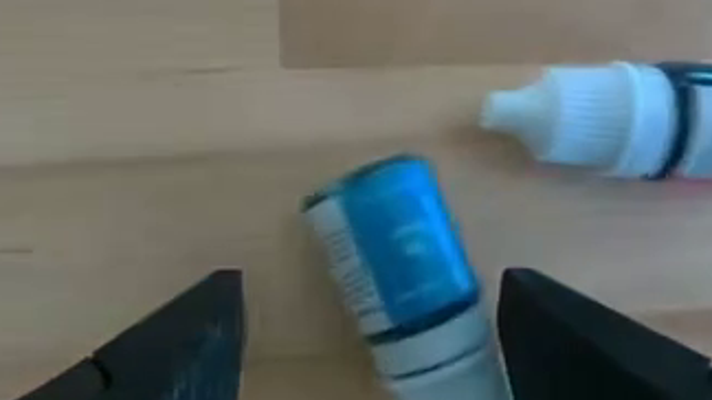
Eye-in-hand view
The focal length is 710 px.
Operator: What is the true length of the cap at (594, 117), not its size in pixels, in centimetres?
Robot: 2.9 cm
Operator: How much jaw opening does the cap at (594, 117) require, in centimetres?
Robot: 1.6 cm
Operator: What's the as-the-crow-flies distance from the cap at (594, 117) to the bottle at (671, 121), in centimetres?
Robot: 1.1 cm
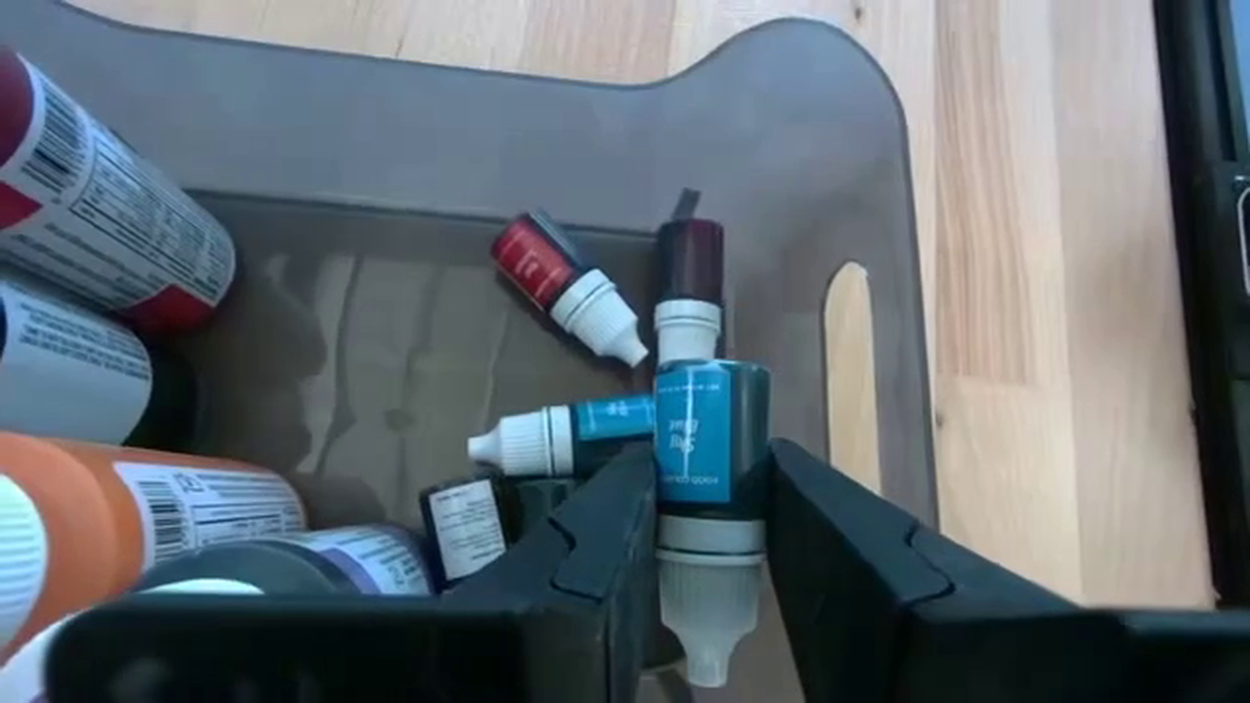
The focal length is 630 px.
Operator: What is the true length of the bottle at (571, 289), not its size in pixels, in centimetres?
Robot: 5.2 cm
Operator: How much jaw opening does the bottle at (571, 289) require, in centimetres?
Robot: 1.7 cm
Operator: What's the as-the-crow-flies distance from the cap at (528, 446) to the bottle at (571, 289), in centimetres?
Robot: 4.3 cm
